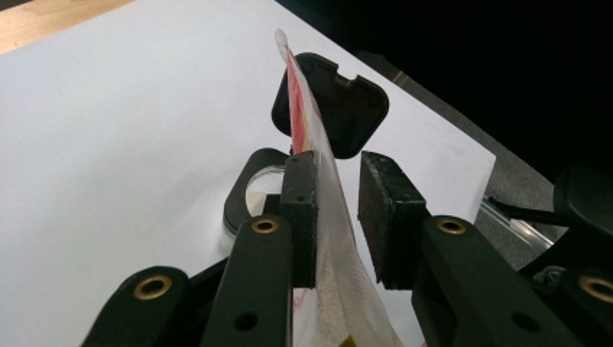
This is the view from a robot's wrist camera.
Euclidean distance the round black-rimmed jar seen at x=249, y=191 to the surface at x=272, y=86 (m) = 0.198
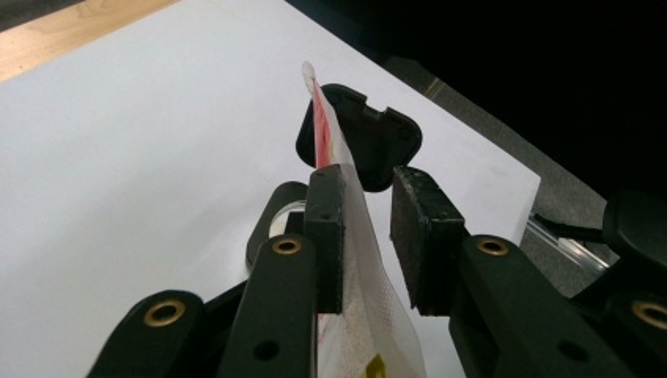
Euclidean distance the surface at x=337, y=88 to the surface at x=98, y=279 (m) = 0.228
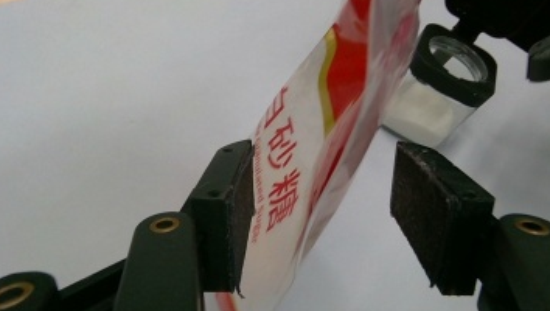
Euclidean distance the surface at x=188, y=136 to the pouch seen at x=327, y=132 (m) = 0.165
